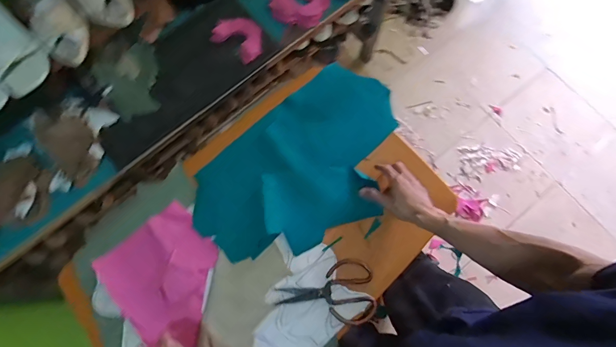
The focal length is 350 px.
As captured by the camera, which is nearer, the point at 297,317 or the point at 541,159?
the point at 297,317

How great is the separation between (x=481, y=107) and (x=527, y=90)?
221 mm

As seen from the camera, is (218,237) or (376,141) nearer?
(218,237)

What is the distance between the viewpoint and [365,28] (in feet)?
4.66

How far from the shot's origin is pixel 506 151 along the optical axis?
152.3 centimetres

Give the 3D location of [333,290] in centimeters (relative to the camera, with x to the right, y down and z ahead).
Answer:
(5.0, 23.3, 69.1)

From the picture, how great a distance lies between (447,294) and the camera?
686 millimetres

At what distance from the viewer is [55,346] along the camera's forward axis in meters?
1.04

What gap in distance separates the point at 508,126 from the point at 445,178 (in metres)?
0.38

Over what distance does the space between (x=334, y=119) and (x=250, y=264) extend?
0.36 meters

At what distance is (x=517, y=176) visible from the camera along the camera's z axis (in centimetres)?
148.5

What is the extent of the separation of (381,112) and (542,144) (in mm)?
1118

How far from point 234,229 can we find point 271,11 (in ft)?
2.12

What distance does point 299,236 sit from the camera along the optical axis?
711mm

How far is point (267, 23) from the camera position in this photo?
3.324 feet

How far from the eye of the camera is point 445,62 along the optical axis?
1613 mm

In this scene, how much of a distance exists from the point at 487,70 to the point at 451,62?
0.16 meters

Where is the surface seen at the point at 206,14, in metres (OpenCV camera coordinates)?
(-0.319, -0.499, 1.085)

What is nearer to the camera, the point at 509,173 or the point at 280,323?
the point at 280,323

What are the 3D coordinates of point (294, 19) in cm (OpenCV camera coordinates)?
(-3.8, -44.0, 99.1)

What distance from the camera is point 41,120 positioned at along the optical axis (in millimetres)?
840
